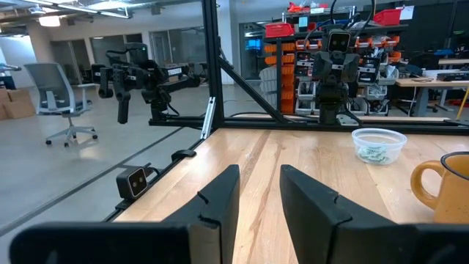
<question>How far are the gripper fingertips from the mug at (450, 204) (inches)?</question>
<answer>12.6 in</answer>
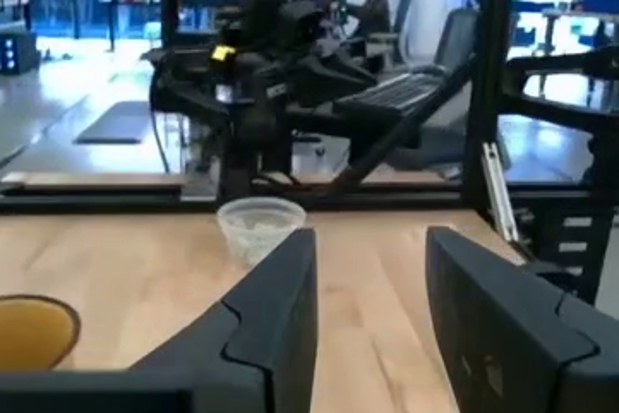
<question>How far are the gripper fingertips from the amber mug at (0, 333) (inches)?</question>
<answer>15.7 in</answer>
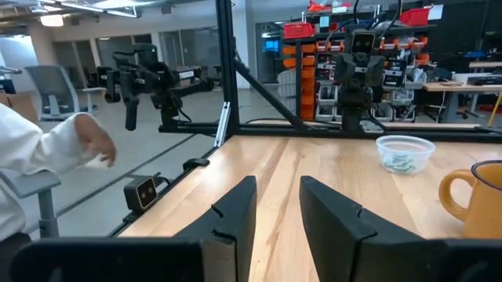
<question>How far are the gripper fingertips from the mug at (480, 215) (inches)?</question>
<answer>12.6 in</answer>
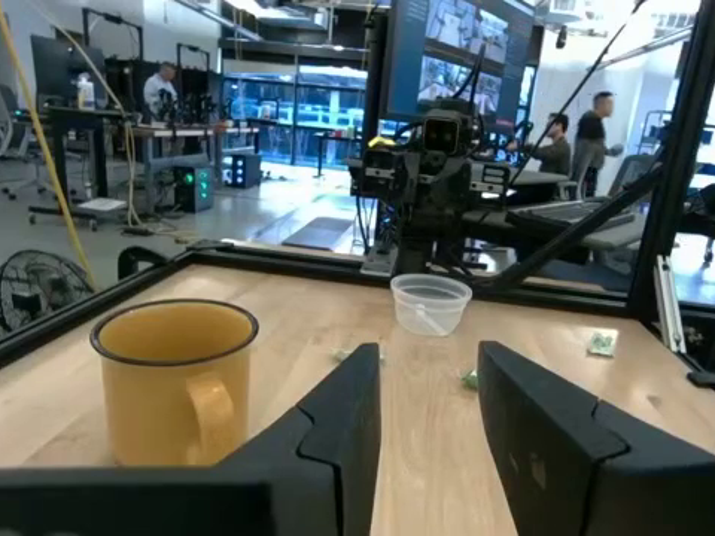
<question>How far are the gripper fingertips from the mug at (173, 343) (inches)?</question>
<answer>13.4 in</answer>
